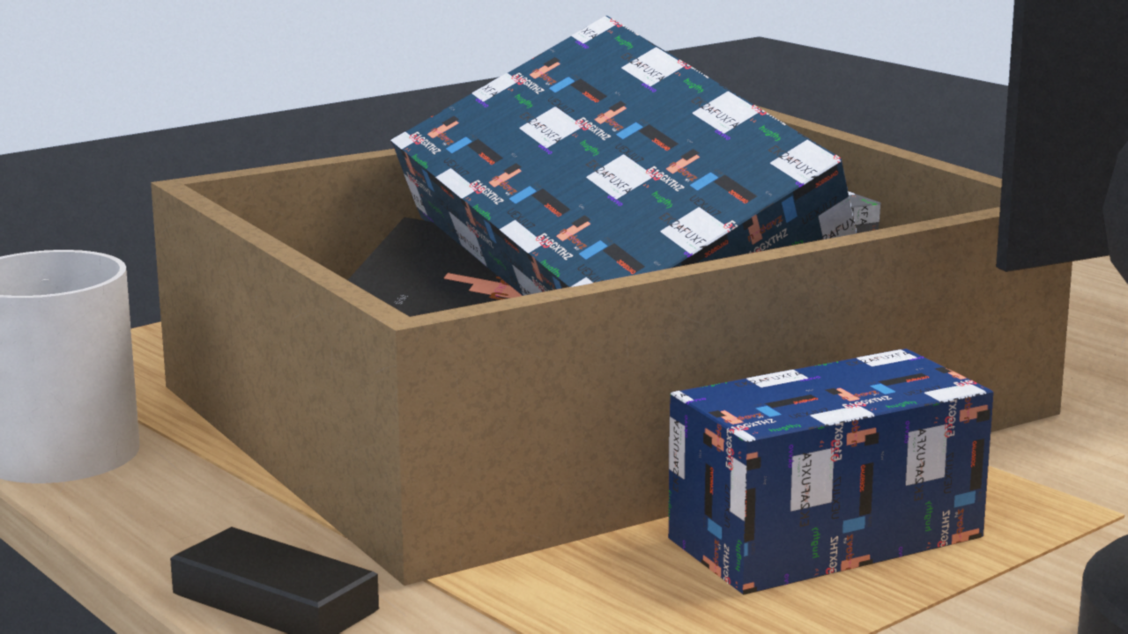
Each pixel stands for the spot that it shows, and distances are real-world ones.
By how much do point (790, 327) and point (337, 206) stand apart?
306mm

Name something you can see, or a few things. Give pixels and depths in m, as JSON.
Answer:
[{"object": "box", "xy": [616, 168], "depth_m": 1.026}, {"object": "block", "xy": [274, 583], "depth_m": 0.833}]

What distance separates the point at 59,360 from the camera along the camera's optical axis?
969mm

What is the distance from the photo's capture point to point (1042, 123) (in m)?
0.927

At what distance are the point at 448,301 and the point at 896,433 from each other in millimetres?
268

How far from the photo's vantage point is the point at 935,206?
110.6cm

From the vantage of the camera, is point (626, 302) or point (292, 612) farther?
point (626, 302)

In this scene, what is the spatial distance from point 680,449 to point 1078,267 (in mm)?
542

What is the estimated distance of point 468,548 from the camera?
0.883 metres

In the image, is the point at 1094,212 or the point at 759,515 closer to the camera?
the point at 759,515

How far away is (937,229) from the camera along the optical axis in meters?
0.982

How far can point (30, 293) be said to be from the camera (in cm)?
103.5

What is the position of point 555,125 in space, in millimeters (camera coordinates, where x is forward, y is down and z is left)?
(1071, -105, 5)

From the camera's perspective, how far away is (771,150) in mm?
1003

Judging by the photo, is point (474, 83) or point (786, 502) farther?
point (474, 83)

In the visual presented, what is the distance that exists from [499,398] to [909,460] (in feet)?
0.614

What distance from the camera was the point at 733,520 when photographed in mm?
857

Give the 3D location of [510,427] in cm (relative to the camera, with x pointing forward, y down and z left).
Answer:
(87.8, 5.0, 2.4)
